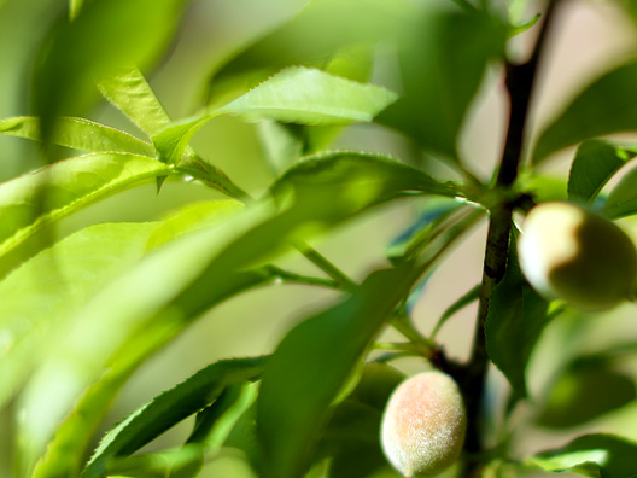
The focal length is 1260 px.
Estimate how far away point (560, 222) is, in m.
0.24
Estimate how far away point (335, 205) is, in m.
0.24
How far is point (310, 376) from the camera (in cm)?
22.7
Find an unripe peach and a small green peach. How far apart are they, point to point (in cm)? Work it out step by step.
Unripe peach: pixel (577, 256), depth ≈ 24.0 cm
Small green peach: pixel (424, 425), depth ≈ 29.9 cm
Gap across the image ≈ 5.0 cm
Depth gap = 29.9 - 24.0 = 5.9 cm
Distance = √(gap across the image² + depth gap²) = √(5.0² + 5.9²) = 7.7 cm
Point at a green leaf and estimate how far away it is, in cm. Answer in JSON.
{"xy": [299, 436], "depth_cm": 22.1}
